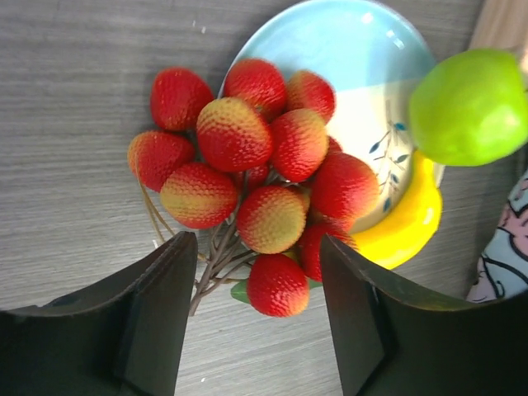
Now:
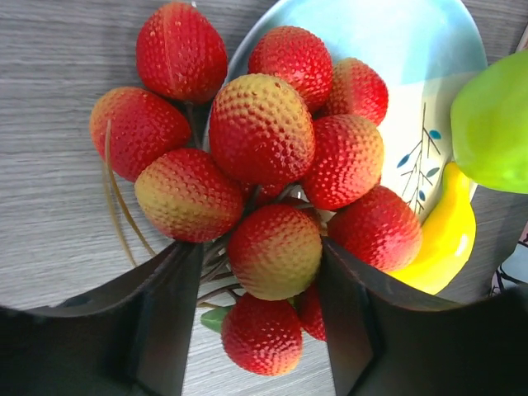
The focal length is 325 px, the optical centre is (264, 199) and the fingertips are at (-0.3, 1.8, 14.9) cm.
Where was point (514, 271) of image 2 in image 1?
[496, 254]
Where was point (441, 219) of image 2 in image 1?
[411, 197]
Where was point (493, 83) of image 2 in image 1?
[434, 79]
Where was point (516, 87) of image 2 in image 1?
[448, 80]
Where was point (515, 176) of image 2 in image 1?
[457, 149]
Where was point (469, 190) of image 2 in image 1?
[435, 174]
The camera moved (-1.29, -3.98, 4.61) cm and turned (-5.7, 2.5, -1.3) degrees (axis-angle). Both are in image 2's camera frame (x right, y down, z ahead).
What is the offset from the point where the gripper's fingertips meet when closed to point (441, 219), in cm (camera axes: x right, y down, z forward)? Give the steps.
In image 1: (411, 197)
Lens distortion: small
Without the rotation = (411, 197) rotated by (5.7, -2.5, 1.3) degrees = (395, 168)
Shift in y = 168 - 219 = -51 px
Pixels from centre = 168 - 199 = -31 px
Depth = (focal length * move down - pixels from centre * move ahead) / shift = (325 * (-3.98) - (-31) * 4.61) / (-51) = (-1293.5 - (-142.91)) / (-51) = -1150.59 / (-51) = 22.6 cm
Right of the camera = (x - centre x) * depth / focal length = (441 - 264) * 22.6 / 325 = 12.3 cm
Down from the camera = (y - centre y) * depth / focal length = (219 - 199) * 22.6 / 325 = 1.4 cm
Offset = (right, down, depth) - fingertips = (12.3, 1.4, 22.6) - (-0.3, 1.8, 14.9) = (12.6, -0.4, 7.7) cm
Is that point where the fingertips would close? no
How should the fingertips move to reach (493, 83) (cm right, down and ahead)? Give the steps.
In image 1: (434, 79)
Lens distortion: small
Without the rotation = (434, 79) rotated by (5.7, -2.5, 1.3) degrees = (426, 48)
Shift in x = 426 - 493 = -67 px
Pixels from centre = 426 - 264 = 162 px
Depth = (focal length * move right - pixels from centre * move ahead) / shift = (325 * (-1.29) - 162 * 4.61) / (-67) = (-419.25 - 746.82) / (-67) = -1166.07 / (-67) = 17.4 cm
Right of the camera ~ 12.4 cm
Down from the camera ~ -6.3 cm
Offset = (right, down, depth) - fingertips = (12.4, -6.3, 17.4) - (-0.3, 1.8, 14.9) = (12.7, -8.1, 2.5) cm
Is that point where the fingertips would close? no
